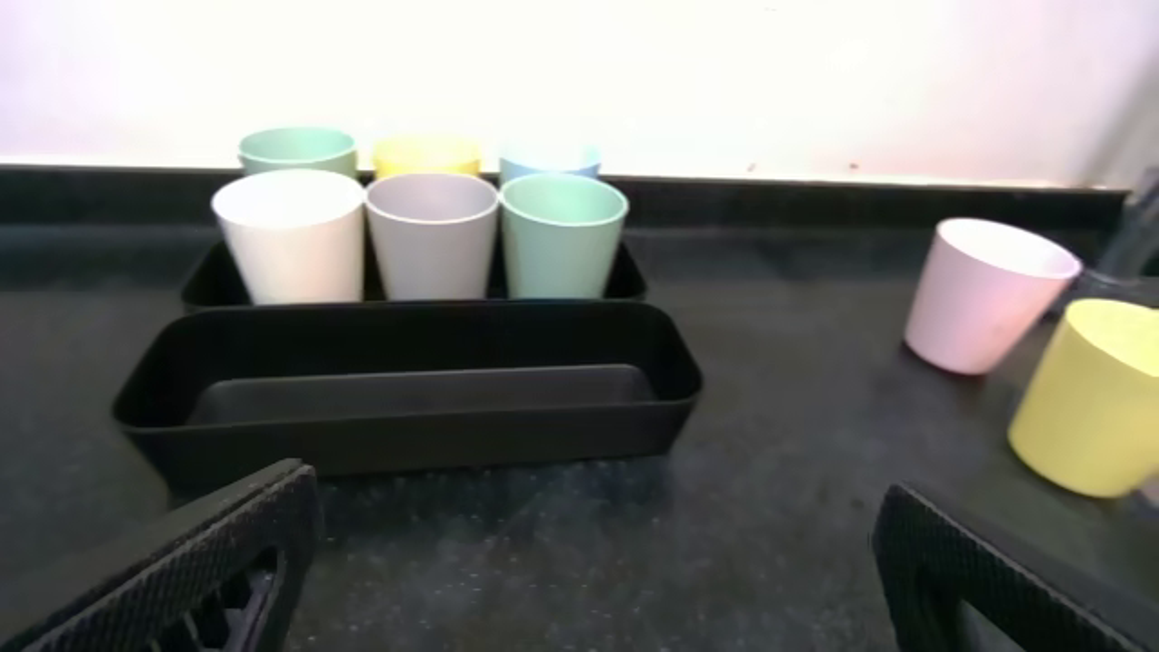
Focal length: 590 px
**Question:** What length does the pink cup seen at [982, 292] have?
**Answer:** Approx. 0.108 meters.

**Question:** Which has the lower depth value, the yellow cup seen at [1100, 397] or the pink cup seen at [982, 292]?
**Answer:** The yellow cup.

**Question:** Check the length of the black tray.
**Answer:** Approx. 0.273 meters.

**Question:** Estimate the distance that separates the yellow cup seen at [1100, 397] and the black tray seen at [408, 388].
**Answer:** Approx. 0.363 meters.

